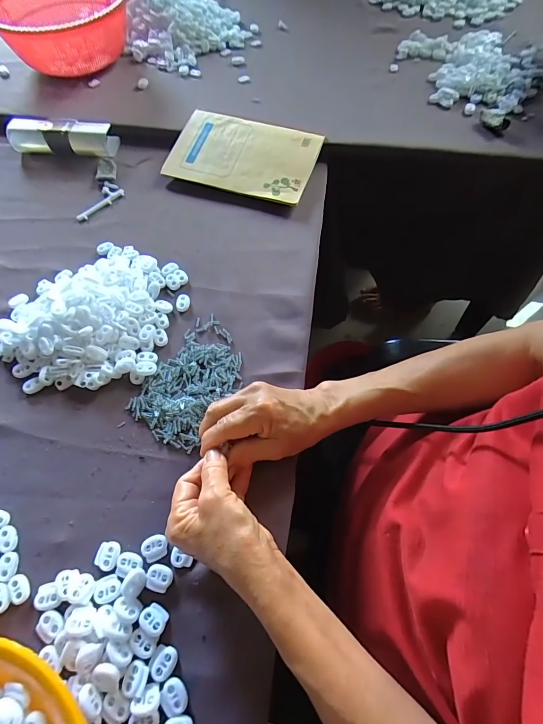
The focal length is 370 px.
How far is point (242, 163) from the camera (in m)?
0.522
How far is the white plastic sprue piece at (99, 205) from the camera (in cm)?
51.4
